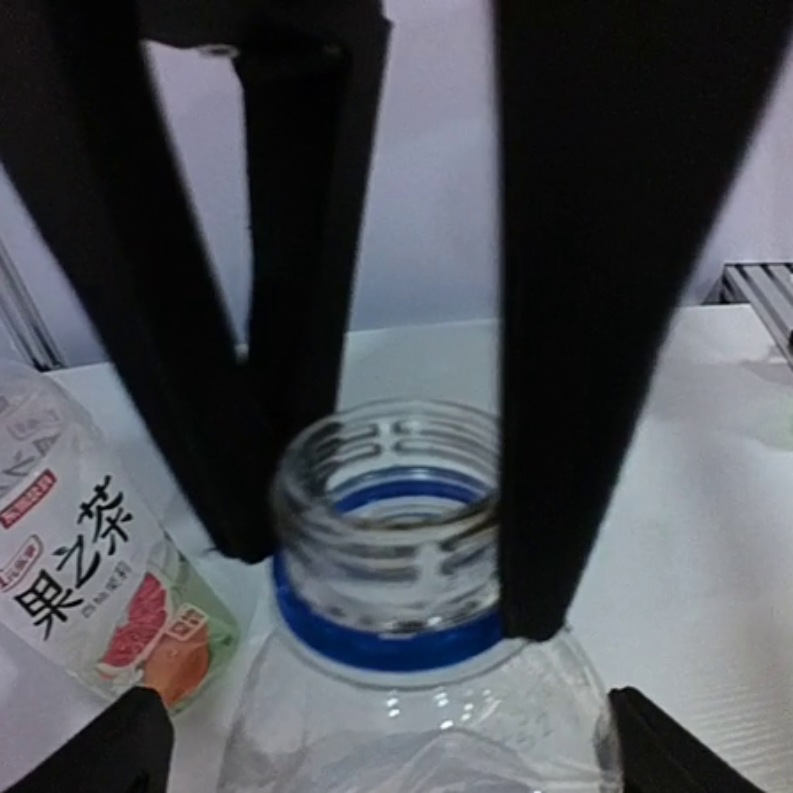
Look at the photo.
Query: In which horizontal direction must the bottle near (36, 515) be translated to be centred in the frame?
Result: right
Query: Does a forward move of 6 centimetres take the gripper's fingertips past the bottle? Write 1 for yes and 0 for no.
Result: 0
